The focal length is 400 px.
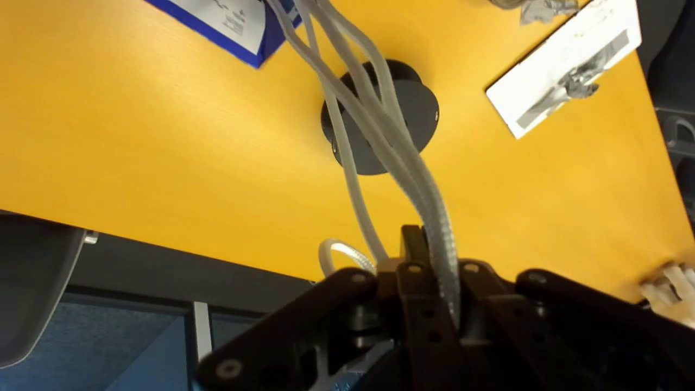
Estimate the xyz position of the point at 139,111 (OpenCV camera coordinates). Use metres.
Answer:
(-0.311, -0.128, 0.589)

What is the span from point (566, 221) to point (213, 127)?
46.53 inches

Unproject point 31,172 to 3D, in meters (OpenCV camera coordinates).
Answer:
(-0.484, -0.039, 0.606)

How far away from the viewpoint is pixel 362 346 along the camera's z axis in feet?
0.401

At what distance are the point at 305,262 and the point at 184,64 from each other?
59.7cm

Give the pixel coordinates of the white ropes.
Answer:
[420,179]

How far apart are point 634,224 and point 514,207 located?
75.8 centimetres

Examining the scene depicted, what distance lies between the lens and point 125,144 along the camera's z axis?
621mm

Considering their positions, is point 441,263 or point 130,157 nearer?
point 441,263

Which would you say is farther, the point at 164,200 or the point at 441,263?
the point at 164,200

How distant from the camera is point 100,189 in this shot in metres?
0.668

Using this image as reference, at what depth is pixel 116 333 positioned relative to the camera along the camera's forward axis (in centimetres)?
303.8

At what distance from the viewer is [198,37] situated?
0.541 meters

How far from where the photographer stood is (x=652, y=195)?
141.0cm

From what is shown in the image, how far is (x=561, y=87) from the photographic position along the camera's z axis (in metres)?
0.837

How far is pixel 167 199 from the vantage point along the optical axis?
2.393 ft

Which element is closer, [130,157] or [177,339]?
[130,157]

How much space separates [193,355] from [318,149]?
103.88 inches
